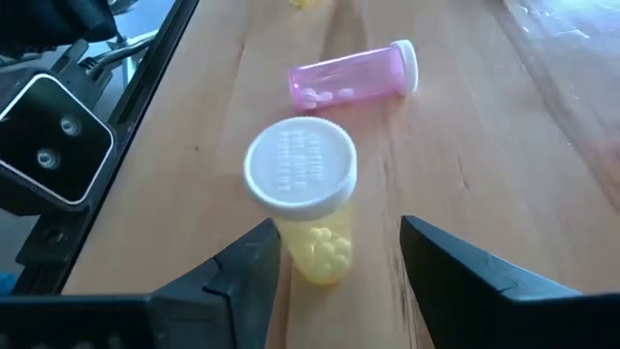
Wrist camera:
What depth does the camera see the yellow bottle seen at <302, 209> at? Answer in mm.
Depth: 69 millimeters.

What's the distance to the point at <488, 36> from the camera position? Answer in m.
The point at <488, 36> sits about 0.192 meters away.

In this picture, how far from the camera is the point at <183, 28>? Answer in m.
0.236 meters, roughly.

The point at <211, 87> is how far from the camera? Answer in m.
I'd estimate 0.191 meters.

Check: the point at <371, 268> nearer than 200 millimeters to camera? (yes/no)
Yes.

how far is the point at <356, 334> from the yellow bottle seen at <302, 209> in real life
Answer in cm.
Estimated: 6.2 centimeters.

